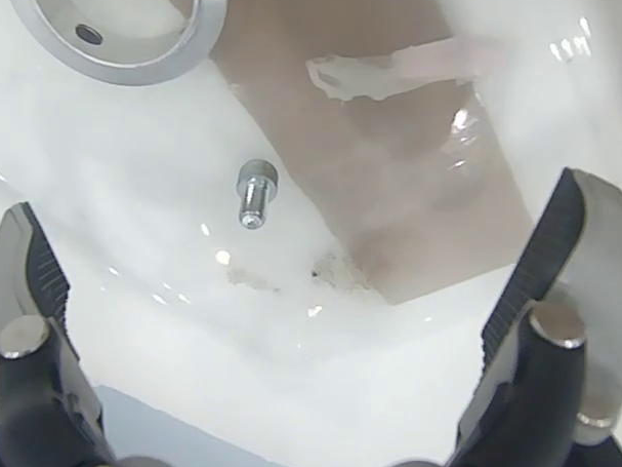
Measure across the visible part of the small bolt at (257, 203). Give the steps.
True span ≈ 2.2 cm
Edges: (257, 159), (257, 229)
Span in the image = 229 − 159 = 70 px
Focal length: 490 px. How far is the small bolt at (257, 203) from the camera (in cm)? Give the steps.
Distance = focal length × true span / span in the image = 490 × 2.2 / 70 = 15.4 cm
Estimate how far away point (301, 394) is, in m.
0.244
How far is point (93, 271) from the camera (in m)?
0.188
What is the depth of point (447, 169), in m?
0.158
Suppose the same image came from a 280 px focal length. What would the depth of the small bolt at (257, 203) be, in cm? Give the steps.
Distance = focal length × true span / span in the image = 280 × 2.2 / 70 = 8.8 cm
